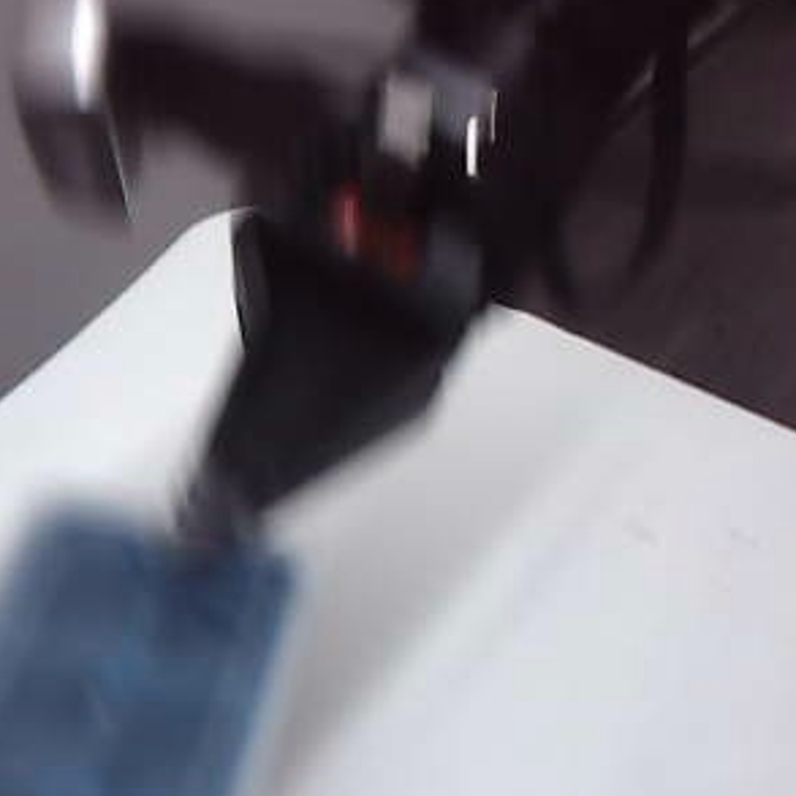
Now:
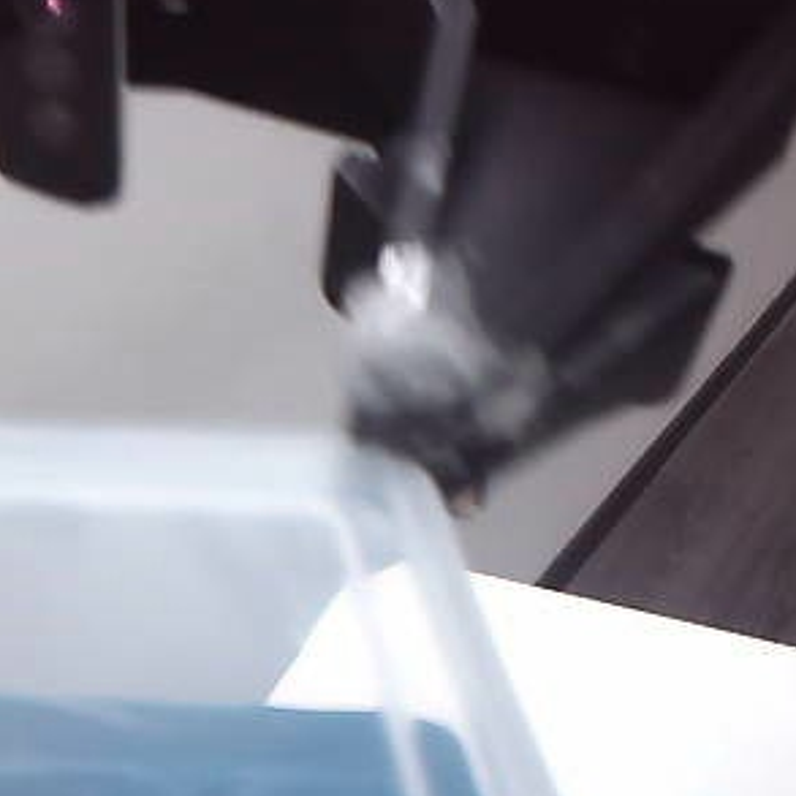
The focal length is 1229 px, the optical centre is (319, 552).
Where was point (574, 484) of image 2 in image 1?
hidden
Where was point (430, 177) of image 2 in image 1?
moved
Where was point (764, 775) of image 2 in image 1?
[594, 477]
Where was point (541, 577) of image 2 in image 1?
hidden
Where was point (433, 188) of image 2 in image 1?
moved
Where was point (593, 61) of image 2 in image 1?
moved
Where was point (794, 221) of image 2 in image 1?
out of view
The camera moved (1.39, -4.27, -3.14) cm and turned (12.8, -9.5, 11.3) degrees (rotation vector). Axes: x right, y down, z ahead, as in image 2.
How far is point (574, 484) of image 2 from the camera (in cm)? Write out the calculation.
In image 1: hidden, so can't triangulate
Depth by eye ≈ 182.5 cm
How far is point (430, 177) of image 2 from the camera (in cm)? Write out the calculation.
In image 1: it moved, so can't triangulate
Depth by eye ≈ 14.0 cm
